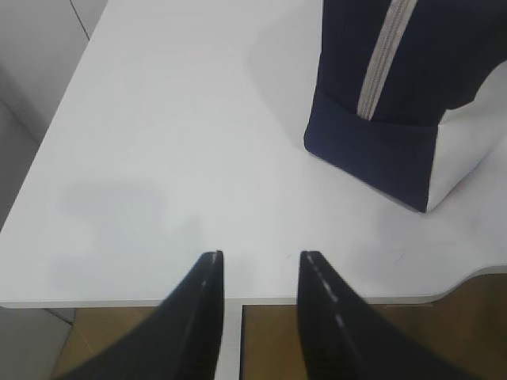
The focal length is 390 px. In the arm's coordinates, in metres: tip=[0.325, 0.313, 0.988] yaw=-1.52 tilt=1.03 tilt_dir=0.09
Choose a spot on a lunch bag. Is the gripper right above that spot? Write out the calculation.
Lunch bag: pixel (396, 104)
Going straight down, the gripper lands: below the image
Error right in the image ≈ 0.086 m
Error up in the image ≈ 0.150 m
Image right, in the arm's axes = (cos(yaw), sin(yaw)) = (cos(-1.52), sin(-1.52)) = (0.051, -0.999)
Image up, in the arm's axes = (-sin(yaw), cos(yaw)) = (0.999, 0.051)
Move = error right * image right + error up * image up = 0.086 * (0.051, -0.999) + 0.150 * (0.999, 0.051) = (0.154, -0.078) m
Goal = tip + move = (0.325, 0.313) + (0.154, -0.078) = (0.479, 0.235) m
Length of the move = sqrt(0.154^2 + (-0.078)^2) = 0.173 m
Lined up (within 0.02 m)? 0.173 >= 0.02, so no
